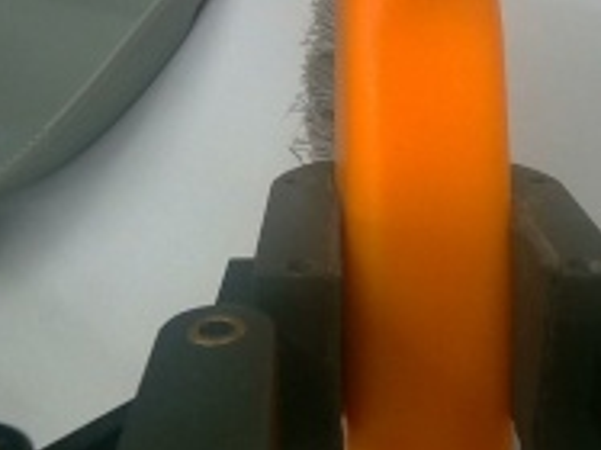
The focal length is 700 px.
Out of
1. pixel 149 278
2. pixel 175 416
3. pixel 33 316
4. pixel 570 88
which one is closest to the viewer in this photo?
pixel 175 416

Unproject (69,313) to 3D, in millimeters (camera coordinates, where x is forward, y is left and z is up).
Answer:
(248, 79, -31)

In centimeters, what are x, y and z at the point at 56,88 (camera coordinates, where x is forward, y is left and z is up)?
(28.6, 9.6, 5.4)

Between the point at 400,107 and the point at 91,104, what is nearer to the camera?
the point at 400,107

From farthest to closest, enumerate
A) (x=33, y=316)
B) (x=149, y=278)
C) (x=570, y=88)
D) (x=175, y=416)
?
(x=33, y=316) → (x=149, y=278) → (x=570, y=88) → (x=175, y=416)

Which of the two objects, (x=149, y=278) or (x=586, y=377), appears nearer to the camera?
(x=586, y=377)

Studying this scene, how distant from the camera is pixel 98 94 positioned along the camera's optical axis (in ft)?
0.793

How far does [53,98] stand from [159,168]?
69 mm

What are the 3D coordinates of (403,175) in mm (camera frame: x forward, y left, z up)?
(74, -11, 5)

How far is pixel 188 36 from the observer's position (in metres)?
0.261

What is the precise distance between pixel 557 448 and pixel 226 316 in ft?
0.133

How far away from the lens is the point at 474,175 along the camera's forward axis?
0.076 m

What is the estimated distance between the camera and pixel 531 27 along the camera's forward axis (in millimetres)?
193

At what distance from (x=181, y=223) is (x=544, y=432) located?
0.568 ft

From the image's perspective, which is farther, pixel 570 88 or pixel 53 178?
pixel 53 178

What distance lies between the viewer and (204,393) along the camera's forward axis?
6.4 cm

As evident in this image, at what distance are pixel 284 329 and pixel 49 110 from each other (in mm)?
235

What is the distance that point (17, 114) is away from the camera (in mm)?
293

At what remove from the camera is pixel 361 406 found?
0.084m

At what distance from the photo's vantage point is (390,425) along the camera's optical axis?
0.082m

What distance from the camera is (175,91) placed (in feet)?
0.840

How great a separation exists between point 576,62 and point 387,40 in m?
0.128

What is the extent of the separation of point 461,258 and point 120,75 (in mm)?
191
